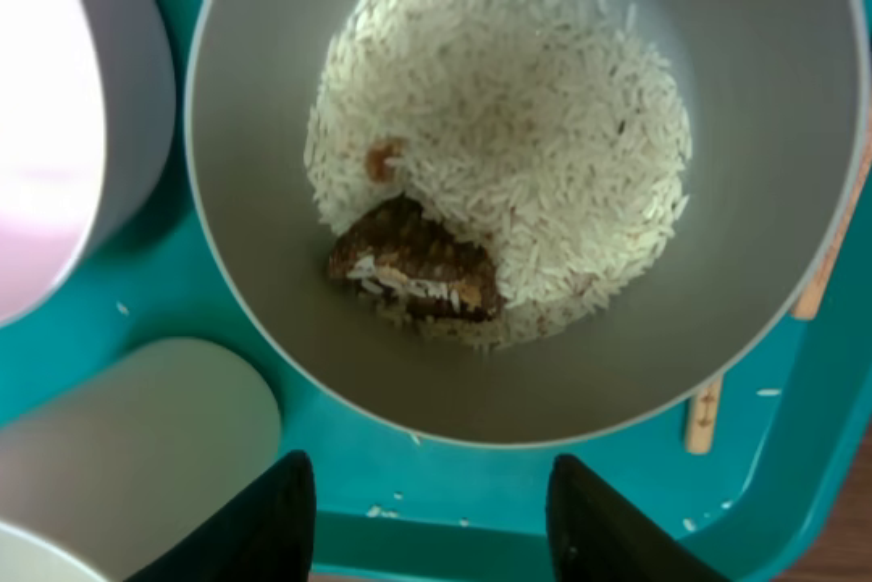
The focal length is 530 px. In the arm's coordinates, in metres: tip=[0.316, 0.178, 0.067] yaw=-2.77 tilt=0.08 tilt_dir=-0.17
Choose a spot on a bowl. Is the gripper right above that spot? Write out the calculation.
Bowl: pixel (767, 57)
Spot straight below the gripper: (440, 359)
Offset right in the image: about 0.063 m
Offset up in the image: about 0.072 m
Image right, in the arm's axes = (cos(yaw), sin(yaw)) = (cos(-2.77), sin(-2.77)) = (-0.932, -0.363)
Image up, in the arm's axes = (-sin(yaw), cos(yaw)) = (0.363, -0.932)
Move = offset right * image right + offset up * image up = 0.063 * (-0.932, -0.363) + 0.072 * (0.363, -0.932) = (-0.033, -0.090) m
New position = tip + move = (0.316, 0.178) + (-0.033, -0.090) = (0.283, 0.088) m
Distance to move = sqrt((-0.033)^2 + (-0.090)^2) = 0.096 m
Lined up (within 0.02 m)? 0.096 >= 0.02, so no
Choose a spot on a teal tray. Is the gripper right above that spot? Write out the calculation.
Teal tray: pixel (746, 493)
Spot straight below the gripper: (440, 359)
Offset right in the image: about 0.102 m
Offset up in the image: about -0.060 m
Image right, in the arm's axes = (cos(yaw), sin(yaw)) = (cos(-2.77), sin(-2.77)) = (-0.932, -0.363)
Image up, in the arm's axes = (-sin(yaw), cos(yaw)) = (0.363, -0.932)
Move = offset right * image right + offset up * image up = 0.102 * (-0.932, -0.363) + (-0.060) * (0.363, -0.932) = (-0.117, 0.019) m
New position = tip + move = (0.316, 0.178) + (-0.117, 0.019) = (0.199, 0.197) m
Distance to move = sqrt((-0.117)^2 + 0.019^2) = 0.119 m
Lined up (within 0.02 m)? 0.119 >= 0.02, so no
